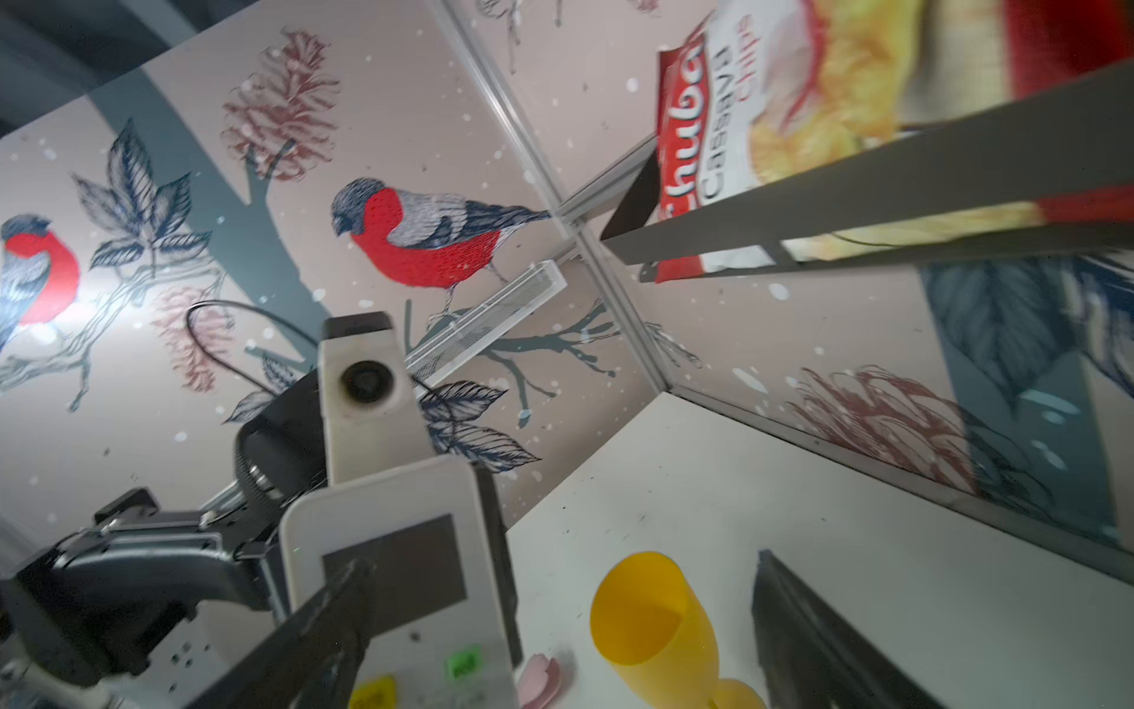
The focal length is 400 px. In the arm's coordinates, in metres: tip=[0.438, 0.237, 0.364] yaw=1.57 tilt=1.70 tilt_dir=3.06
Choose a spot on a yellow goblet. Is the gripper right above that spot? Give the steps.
Yellow goblet: at (651, 628)
Spot straight below the gripper: below the picture
Offset right in the picture: about -0.047 m
Offset up in the picture: about 0.174 m
Picture right, in the arm's axes = (cos(yaw), sin(yaw)) = (cos(1.57), sin(1.57)) = (0.001, 1.000)
Picture up, in the arm's axes = (-sin(yaw), cos(yaw)) = (-1.000, 0.001)
Move = offset right * picture right + offset up * picture up = -0.047 * (0.001, 1.000) + 0.174 * (-1.000, 0.001) = (-0.174, -0.047) m
Goal = tip + move = (0.438, 0.237) + (-0.174, -0.047) = (0.264, 0.190) m
Length of the move = sqrt((-0.174)^2 + (-0.047)^2) = 0.180 m
Lined up (within 0.02 m)? 0.180 >= 0.02, so no
